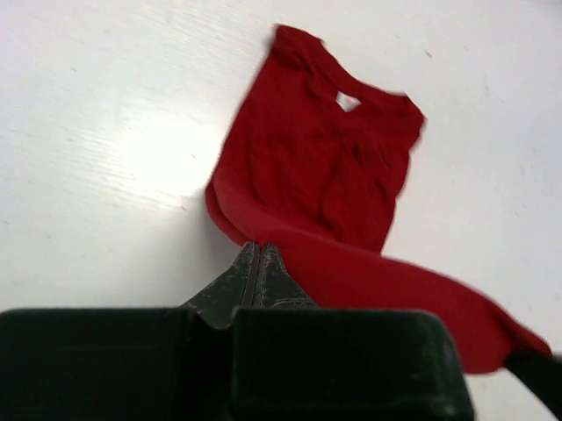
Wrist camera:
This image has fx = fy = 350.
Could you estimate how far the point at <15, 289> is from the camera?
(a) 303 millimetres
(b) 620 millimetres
a
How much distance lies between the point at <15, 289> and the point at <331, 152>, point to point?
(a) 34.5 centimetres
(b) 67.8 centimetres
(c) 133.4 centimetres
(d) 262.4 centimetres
a
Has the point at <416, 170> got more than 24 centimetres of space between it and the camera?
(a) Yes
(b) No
a
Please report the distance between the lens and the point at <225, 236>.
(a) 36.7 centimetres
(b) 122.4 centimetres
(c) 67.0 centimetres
a
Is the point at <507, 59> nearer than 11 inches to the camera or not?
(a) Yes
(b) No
b
